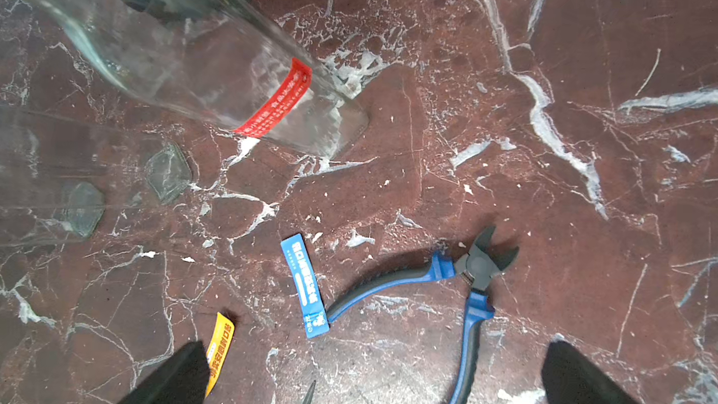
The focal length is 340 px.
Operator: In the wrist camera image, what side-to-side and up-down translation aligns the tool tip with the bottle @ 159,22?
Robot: Left: 79 mm, then up: 75 mm.
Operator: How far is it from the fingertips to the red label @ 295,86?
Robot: 134 mm.
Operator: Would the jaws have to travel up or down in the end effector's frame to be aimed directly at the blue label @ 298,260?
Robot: Down.
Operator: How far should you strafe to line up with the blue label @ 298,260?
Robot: Left: 68 mm.
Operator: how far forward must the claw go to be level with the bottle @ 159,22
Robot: 70 mm.
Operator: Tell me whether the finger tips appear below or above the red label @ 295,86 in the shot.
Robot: Below.
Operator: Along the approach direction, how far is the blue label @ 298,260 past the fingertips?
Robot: 175 mm.
